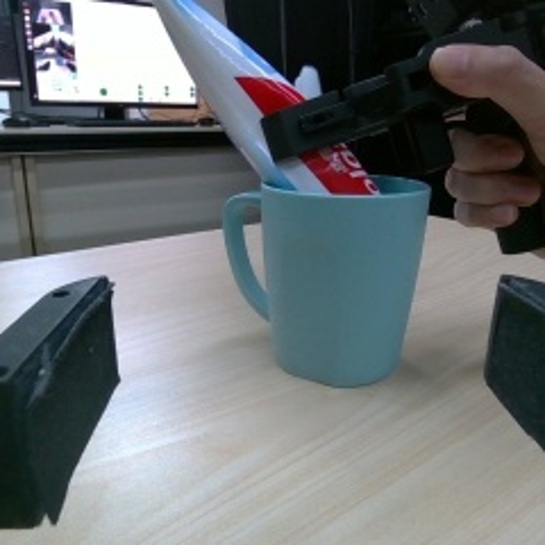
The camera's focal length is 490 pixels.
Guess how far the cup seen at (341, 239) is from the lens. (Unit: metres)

0.228m

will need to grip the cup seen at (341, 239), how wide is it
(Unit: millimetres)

97mm

